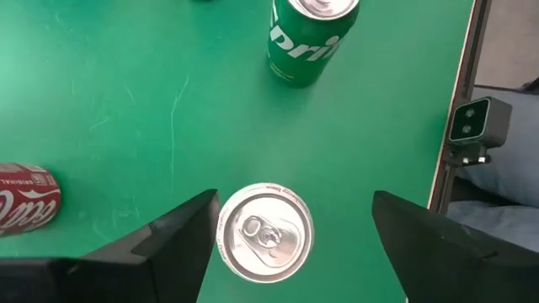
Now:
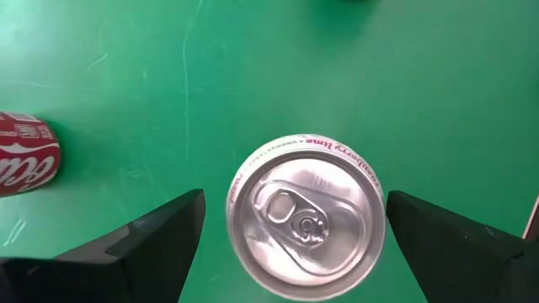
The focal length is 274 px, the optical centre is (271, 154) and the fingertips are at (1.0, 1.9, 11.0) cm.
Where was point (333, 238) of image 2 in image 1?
[282, 245]
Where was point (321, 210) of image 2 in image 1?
[275, 227]
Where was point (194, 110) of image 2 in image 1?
[178, 163]
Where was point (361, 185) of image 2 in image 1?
[298, 213]
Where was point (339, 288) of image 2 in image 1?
[286, 275]
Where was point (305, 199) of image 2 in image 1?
[265, 221]
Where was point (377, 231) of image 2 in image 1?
[307, 239]
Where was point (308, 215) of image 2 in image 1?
[268, 230]
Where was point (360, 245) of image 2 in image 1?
[297, 248]
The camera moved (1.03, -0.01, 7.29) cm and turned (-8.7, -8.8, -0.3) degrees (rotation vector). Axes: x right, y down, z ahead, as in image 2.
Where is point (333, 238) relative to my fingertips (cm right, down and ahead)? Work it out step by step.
In image 1: (282, 245)
Lens distortion: small
With the camera's turn undone = (282, 245) rotated by (8.7, 8.8, 0.3) degrees = (323, 202)
Disparity in y = 202 − 238 = -36 px
Pixels from centre = 202 − 154 = 48 px
Depth = (focal length × move down − pixels from centre × move ahead) ÷ disparity = (274 × (-0.01) − 48 × 7.29) ÷ (-36) = (-2.74 − 349.92) ÷ (-36) = -352.66 ÷ (-36) = 9.8 cm
Right of the camera = (x − centre x) × depth ÷ focal length = (333 − 271) × 9.8 ÷ 274 = 2.2 cm
Down from the camera = (y − centre y) × depth ÷ focal length = (238 − 154) × 9.8 ÷ 274 = 3.0 cm
Offset = (right, down, depth) − fingertips = (2.2, 3.0, 9.8) − (1.0, 1.9, 11.0) = (1.2, 1.1, -1.2) cm
Would the fingertips close on that exact spot? yes
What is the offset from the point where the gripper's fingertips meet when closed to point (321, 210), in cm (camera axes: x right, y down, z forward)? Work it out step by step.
In image 1: (275, 227)
Lens distortion: small
With the camera's turn undone = (275, 227) rotated by (8.7, 8.8, 0.3) degrees = (317, 185)
Disparity in y = 185 − 210 = -25 px
Pixels from centre = 185 − 154 = 31 px
Depth = (focal length × move down − pixels from centre × move ahead) ÷ disparity = (274 × (-0.01) − 31 × 7.29) ÷ (-25) = (-2.74 − 225.99) ÷ (-25) = -228.73 ÷ (-25) = 9.1 cm
Right of the camera = (x − centre x) × depth ÷ focal length = (321 − 271) × 9.1 ÷ 274 = 1.7 cm
Down from the camera = (y − centre y) × depth ÷ focal length = (210 − 154) × 9.1 ÷ 274 = 1.9 cm
Offset = (right, down, depth) − fingertips = (1.7, 1.9, 9.1) − (1.0, 1.9, 11.0) = (0.7, 0.0, -1.9) cm
Would the fingertips close on that exact spot? yes
